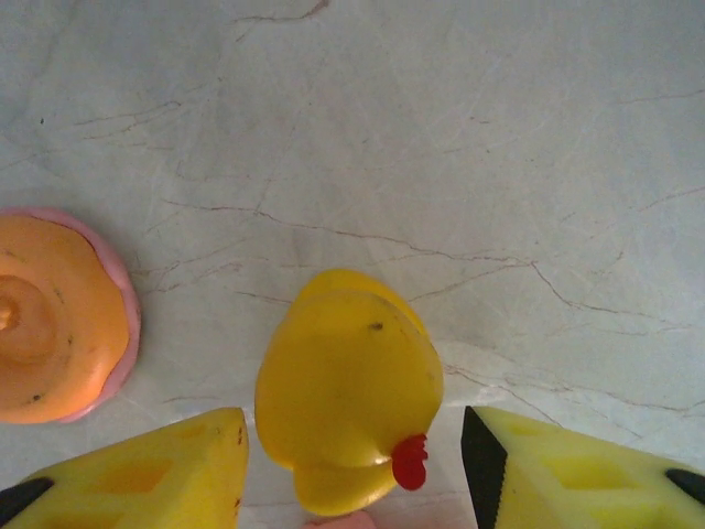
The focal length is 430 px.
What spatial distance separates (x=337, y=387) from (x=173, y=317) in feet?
0.235

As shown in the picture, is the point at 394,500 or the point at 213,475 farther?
the point at 394,500

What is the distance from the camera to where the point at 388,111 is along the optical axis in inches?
4.51

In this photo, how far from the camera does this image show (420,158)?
0.116 metres

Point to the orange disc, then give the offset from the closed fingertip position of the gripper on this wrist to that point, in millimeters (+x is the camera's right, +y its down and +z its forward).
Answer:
[50, 332], offset (-79, -18, 20)

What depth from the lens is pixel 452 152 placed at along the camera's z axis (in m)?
0.115

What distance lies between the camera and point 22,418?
0.376 ft

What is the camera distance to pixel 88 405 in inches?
4.67

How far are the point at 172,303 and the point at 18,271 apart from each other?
0.124 ft

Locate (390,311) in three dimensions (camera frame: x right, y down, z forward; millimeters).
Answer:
(8, 9, 82)

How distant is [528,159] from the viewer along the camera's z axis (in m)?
0.114

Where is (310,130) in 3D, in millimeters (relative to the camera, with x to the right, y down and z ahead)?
(-10, -36, 116)

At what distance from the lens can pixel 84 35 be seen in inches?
4.56

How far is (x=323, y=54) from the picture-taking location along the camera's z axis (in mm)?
113

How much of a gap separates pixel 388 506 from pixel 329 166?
104 mm

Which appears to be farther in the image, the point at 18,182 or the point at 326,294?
the point at 18,182

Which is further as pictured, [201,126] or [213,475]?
[201,126]

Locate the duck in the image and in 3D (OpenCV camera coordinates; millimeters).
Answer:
(347, 386), at (0, 21, 75)

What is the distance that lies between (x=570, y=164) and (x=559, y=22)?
36mm
